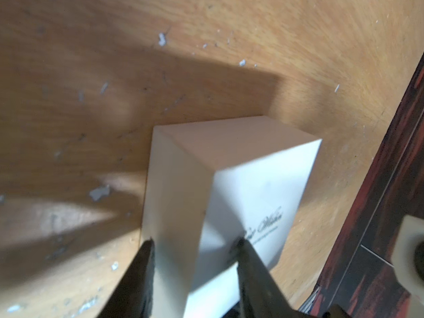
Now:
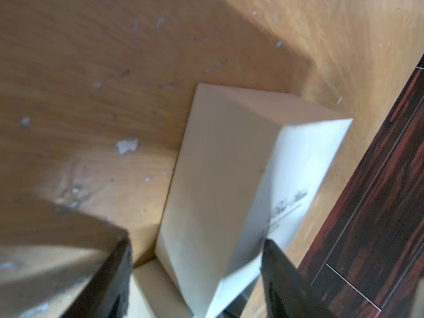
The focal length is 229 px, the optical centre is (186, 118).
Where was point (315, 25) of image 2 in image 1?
[282, 32]
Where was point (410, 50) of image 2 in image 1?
[422, 12]
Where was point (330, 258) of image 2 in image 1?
[364, 239]
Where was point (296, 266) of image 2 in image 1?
[328, 250]
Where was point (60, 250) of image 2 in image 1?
[59, 287]
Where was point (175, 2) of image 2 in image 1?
[115, 66]
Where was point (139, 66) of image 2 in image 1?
[94, 127]
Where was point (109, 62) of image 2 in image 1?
[63, 132]
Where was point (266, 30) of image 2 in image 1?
[223, 55]
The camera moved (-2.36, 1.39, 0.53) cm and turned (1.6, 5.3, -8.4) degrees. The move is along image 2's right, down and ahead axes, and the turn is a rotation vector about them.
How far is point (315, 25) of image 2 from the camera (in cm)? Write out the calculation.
In image 1: (282, 32)
Lens distortion: small, but non-square pixels can throw off triangulation
Depth: about 12.2 cm
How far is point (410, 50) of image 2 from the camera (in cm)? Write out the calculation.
In image 1: (422, 12)
Lens distortion: small, but non-square pixels can throw off triangulation
Depth: about 33.7 cm
